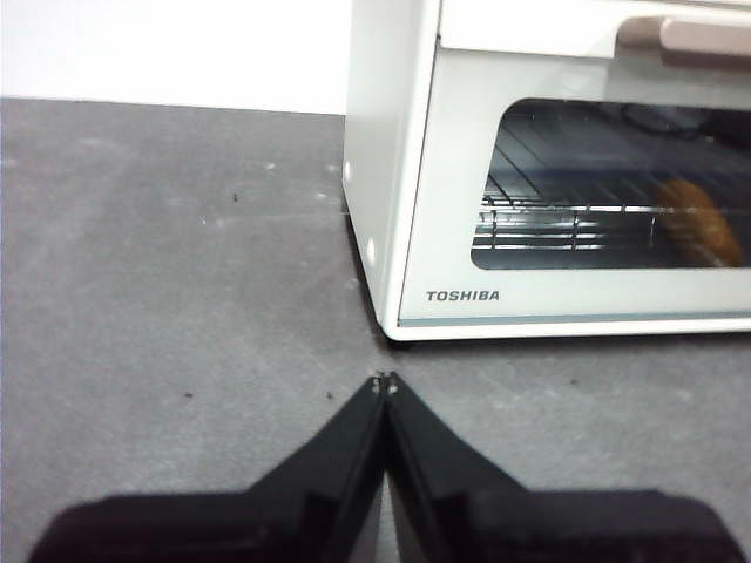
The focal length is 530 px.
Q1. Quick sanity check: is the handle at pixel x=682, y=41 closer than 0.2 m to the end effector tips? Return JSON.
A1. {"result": true}

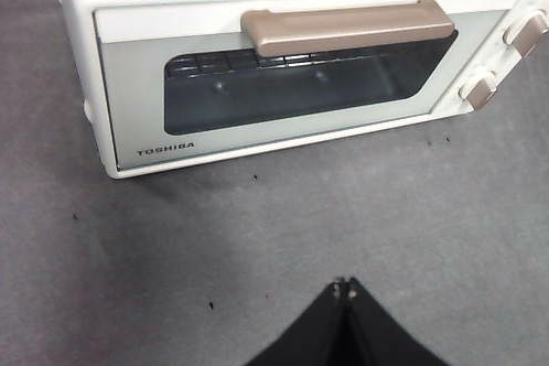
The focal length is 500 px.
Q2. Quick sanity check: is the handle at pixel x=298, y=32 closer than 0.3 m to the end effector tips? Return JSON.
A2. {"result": true}

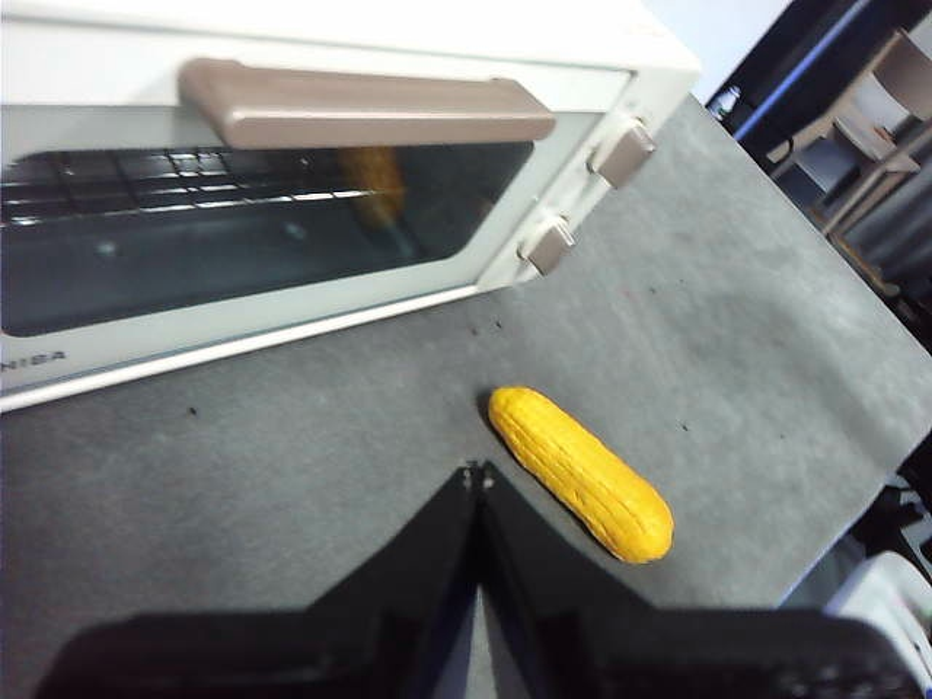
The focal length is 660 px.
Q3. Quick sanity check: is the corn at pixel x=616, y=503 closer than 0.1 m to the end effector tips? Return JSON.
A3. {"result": false}

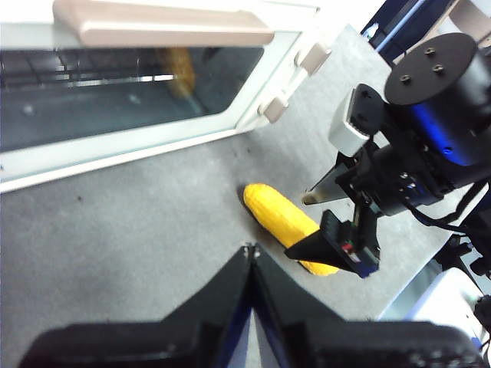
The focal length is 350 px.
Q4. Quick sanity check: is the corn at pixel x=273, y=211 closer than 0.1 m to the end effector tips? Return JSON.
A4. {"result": false}

